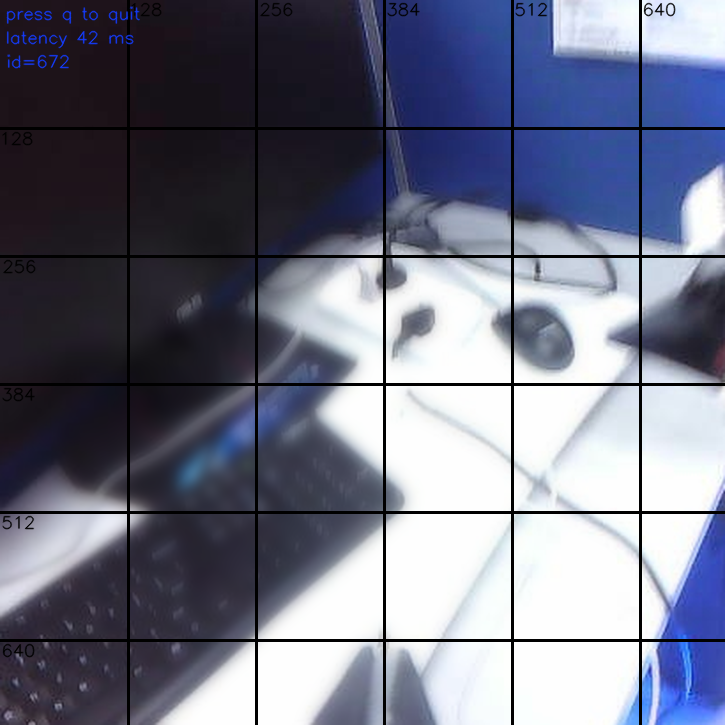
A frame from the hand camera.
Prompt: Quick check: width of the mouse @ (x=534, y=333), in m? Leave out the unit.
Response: 0.057

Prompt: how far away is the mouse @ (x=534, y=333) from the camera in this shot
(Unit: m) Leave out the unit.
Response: 0.799

